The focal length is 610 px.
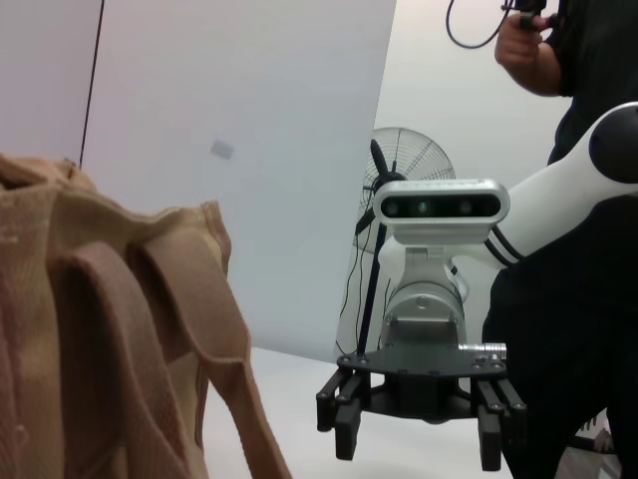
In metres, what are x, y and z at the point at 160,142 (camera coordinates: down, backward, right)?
(-0.139, -0.843, -0.210)

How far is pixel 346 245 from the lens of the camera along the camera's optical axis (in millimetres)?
836

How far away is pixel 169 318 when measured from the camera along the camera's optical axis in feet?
0.753

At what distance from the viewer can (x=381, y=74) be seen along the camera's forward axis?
2.657ft

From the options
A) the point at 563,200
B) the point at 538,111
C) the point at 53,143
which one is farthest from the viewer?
the point at 538,111

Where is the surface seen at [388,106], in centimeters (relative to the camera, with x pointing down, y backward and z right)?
(-60.5, -270.7, 33.7)

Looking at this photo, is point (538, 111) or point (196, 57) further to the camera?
point (538, 111)

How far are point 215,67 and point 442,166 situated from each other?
6.680 ft

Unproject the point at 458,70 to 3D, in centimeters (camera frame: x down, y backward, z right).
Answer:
(-75.0, -266.6, 63.5)

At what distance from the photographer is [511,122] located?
268.1 centimetres

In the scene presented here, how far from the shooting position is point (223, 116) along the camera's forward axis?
828 mm

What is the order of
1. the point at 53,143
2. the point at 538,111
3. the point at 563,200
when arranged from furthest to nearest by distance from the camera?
the point at 538,111
the point at 53,143
the point at 563,200

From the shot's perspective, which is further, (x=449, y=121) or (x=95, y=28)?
(x=449, y=121)

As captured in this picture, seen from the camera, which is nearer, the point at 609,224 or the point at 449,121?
the point at 609,224

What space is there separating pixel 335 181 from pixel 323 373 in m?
0.257

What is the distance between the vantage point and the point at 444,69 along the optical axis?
266.9 centimetres

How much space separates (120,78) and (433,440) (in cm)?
61.9

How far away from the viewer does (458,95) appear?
2.676m

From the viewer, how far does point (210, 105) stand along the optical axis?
0.830 metres

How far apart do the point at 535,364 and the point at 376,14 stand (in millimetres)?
544

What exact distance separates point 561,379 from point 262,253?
18.29 inches

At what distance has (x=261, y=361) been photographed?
2.548 feet

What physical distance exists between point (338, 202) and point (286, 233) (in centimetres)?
8.3
